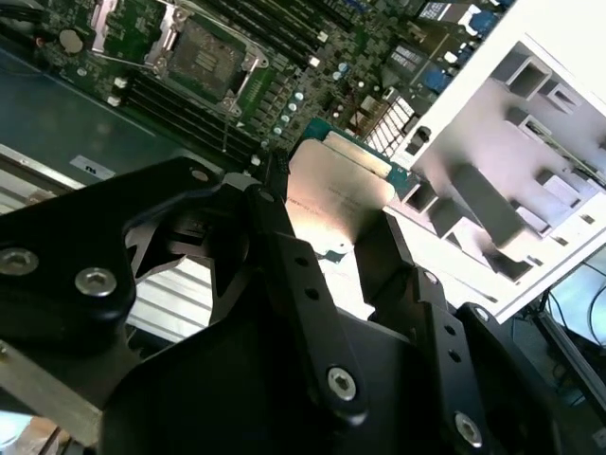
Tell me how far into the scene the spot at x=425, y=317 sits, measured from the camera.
9.8 cm
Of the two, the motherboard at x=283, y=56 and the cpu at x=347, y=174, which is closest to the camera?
the cpu
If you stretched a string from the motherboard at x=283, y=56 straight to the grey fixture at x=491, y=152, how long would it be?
24.9 cm
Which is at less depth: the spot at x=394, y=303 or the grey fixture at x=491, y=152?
the spot at x=394, y=303
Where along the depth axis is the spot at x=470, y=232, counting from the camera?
47.0 cm
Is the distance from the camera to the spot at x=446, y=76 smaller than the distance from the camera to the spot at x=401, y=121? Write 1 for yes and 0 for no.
1
